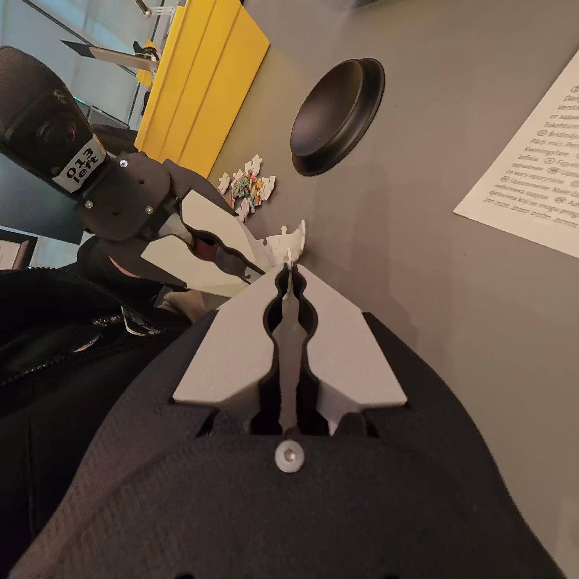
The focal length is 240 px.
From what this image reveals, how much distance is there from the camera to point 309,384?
72 millimetres

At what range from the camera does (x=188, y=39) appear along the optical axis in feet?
0.973

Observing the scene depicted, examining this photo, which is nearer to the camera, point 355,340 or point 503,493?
point 503,493

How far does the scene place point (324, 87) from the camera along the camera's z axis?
19.6cm

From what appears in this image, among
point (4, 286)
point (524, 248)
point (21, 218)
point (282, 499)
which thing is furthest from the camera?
point (21, 218)

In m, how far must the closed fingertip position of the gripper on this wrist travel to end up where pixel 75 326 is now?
0.247

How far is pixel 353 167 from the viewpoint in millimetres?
170

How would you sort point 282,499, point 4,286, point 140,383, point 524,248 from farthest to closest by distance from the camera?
point 4,286 → point 524,248 → point 140,383 → point 282,499

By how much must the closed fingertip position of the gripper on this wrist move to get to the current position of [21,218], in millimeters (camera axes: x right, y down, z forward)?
(-3018, -781, 2583)

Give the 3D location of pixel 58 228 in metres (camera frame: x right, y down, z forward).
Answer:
(-2.885, -0.761, 3.028)

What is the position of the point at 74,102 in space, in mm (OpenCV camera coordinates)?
(-110, -96, 124)

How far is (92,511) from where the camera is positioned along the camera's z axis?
1.77 inches

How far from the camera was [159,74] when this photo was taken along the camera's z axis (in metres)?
0.448

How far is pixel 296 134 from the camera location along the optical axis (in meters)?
0.213

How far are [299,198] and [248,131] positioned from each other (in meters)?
0.190

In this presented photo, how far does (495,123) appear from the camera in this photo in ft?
0.363

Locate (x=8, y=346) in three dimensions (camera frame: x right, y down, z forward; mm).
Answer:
(-244, 50, 211)

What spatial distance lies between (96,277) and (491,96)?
39.7 centimetres

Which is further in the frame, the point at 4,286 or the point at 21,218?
the point at 21,218

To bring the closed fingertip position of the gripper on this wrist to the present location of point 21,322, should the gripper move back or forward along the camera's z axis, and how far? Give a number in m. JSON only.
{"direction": "forward", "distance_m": 0.082}

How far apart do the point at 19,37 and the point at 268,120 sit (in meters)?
5.256

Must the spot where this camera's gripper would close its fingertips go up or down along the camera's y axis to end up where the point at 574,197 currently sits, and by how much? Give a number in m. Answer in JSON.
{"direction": "up", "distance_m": 0.018}

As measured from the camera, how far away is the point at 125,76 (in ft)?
12.212

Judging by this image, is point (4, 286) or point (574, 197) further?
point (4, 286)

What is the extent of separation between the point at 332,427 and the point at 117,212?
0.667 ft

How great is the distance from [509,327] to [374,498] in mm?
87

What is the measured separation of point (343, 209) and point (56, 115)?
0.163 meters
